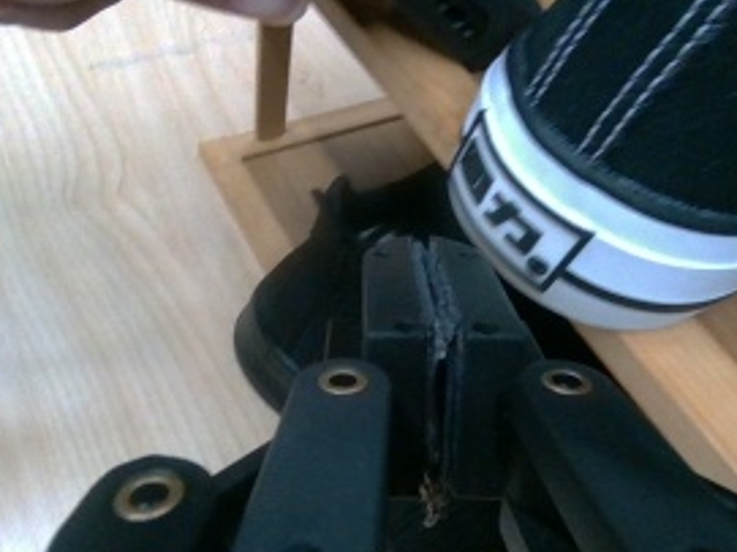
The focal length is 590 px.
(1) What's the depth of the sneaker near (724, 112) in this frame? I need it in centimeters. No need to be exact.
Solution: 10 centimetres.
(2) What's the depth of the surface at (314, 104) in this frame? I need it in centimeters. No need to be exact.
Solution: Approximately 42 centimetres.
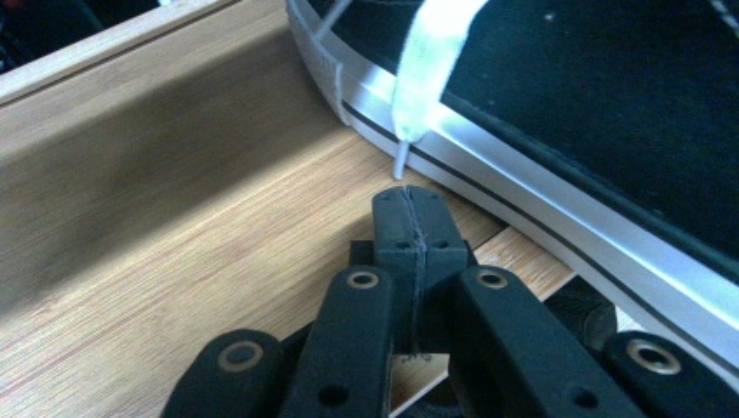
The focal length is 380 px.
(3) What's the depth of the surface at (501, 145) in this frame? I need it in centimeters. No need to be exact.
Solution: 11 centimetres.
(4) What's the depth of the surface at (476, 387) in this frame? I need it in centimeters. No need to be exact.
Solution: Approximately 7 centimetres.
